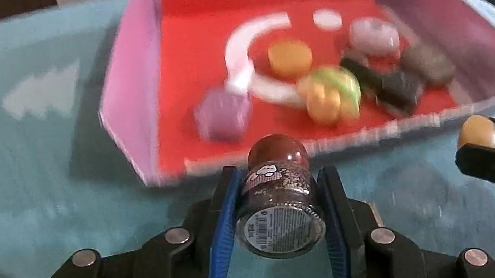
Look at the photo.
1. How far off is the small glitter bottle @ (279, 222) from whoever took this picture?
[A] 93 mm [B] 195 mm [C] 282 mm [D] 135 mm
A
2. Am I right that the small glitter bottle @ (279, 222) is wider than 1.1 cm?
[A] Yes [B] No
A
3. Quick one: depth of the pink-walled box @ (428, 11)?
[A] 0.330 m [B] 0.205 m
A
